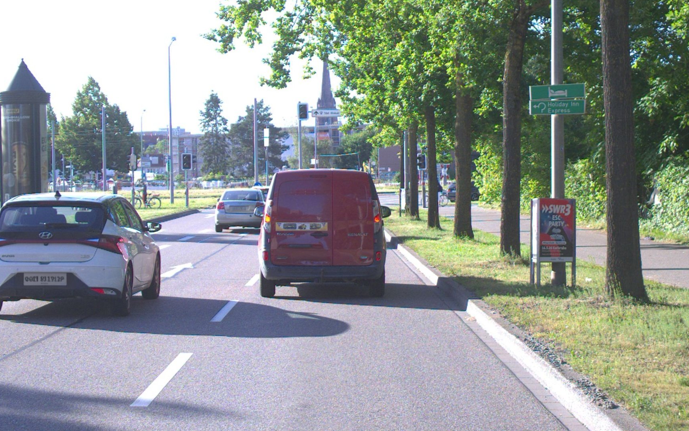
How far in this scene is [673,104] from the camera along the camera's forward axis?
34626mm

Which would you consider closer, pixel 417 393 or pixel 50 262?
pixel 417 393

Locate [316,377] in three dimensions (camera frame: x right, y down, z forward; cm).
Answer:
(-23, 130, 1108)

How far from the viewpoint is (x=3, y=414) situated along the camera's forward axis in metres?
9.22

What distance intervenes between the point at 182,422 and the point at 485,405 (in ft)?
7.21

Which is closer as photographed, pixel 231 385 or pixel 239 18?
pixel 231 385

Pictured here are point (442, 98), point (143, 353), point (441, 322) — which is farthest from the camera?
point (442, 98)

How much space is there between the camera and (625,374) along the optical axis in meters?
9.62

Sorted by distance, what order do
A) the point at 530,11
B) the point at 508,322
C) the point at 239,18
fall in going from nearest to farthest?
the point at 508,322 < the point at 530,11 < the point at 239,18

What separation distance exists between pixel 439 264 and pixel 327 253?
7626 millimetres

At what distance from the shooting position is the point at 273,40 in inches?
1443

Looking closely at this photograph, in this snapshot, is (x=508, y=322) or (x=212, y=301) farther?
(x=212, y=301)

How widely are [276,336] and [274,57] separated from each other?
73.4ft

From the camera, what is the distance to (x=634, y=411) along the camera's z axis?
27.8 feet

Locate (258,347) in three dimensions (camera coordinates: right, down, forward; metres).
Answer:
(-0.82, 1.24, 13.04)

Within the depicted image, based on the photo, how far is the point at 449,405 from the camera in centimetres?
967

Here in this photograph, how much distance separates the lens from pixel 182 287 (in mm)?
20747

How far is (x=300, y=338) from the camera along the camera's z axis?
1379cm

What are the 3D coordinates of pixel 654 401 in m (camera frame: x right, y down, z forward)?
(1.96, 1.17, 8.67)

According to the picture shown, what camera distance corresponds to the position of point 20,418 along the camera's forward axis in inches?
358

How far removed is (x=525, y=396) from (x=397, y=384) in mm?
1092

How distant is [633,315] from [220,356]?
14.2ft

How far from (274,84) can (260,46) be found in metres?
3.42
